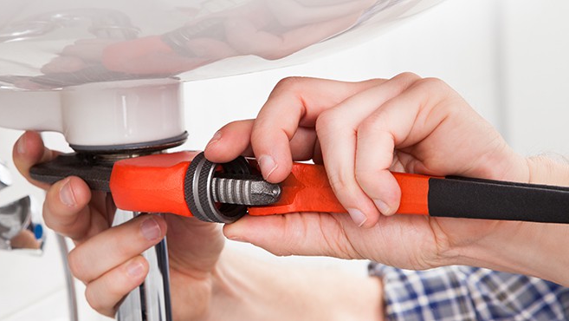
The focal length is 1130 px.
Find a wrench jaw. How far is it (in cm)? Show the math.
Location: (169, 183)
Opposite edges: (30, 169), (280, 195)
Apparent size = √((280 − 30)² + (195 − 169)²) = 251 px
True size ≈ 13.9 cm
Depth = focal length × true size ÷ apparent size = 1130 × 13.9 ÷ 251 = 62.6 cm
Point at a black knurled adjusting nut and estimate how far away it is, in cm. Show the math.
Location: (205, 193)
Opposite edges: (203, 153), (216, 222)
Apparent size = √((216 − 203)² + (222 − 153)²) = 70 px
True size ≈ 3.8 cm
Depth = focal length × true size ÷ apparent size = 1130 × 3.8 ÷ 70 = 61.3 cm
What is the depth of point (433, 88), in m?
0.65
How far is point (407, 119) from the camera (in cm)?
63.6
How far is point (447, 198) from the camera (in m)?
0.59
